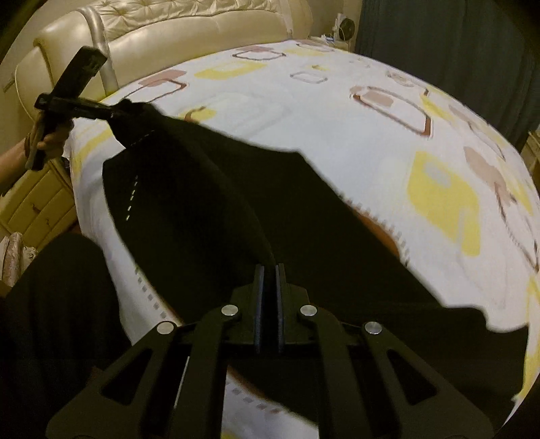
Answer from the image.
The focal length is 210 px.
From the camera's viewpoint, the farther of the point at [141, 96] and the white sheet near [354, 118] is the point at [141, 96].
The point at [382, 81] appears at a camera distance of 57.8 centimetres.
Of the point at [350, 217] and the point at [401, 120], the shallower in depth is the point at [350, 217].
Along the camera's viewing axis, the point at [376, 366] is 4.5 centimetres out.
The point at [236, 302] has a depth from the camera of 8.5 centimetres.
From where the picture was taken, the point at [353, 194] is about 23.5 centimetres away.
